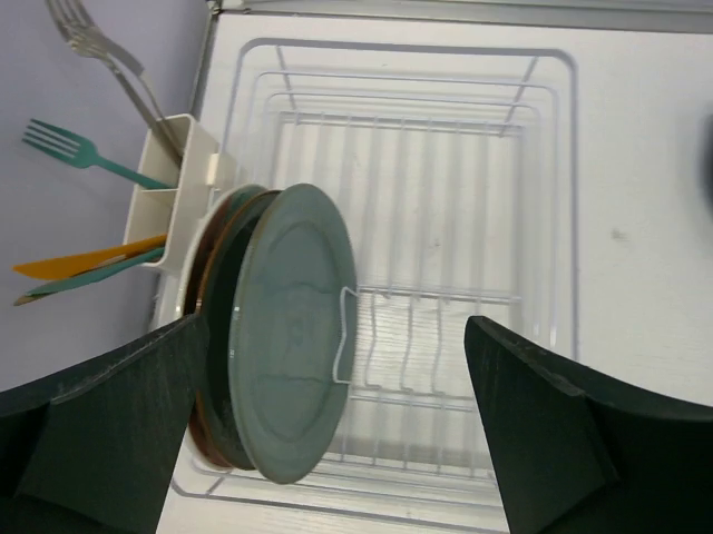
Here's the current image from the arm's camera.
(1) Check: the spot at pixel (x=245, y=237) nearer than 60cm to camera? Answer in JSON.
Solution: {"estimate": true}
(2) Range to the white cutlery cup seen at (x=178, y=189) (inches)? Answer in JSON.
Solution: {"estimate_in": 13.2}
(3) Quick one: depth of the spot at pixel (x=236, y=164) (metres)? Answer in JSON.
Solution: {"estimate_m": 0.410}
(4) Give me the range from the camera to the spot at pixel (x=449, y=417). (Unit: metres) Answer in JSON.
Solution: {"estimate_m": 0.427}
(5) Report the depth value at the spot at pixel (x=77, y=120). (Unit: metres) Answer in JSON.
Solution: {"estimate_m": 0.342}
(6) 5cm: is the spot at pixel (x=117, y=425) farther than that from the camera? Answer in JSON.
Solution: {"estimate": true}
